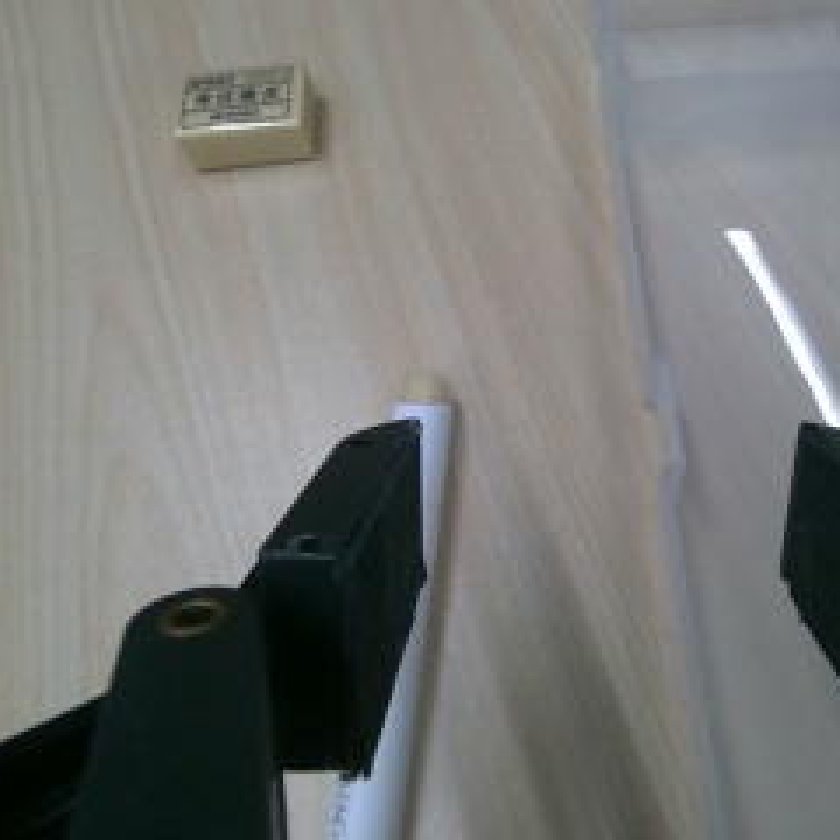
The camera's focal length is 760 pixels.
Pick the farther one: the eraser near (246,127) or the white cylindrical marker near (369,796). the eraser
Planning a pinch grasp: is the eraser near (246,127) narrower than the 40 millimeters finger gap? yes
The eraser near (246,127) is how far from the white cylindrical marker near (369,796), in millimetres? about 154 millimeters
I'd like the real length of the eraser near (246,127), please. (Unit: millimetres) about 34 millimeters
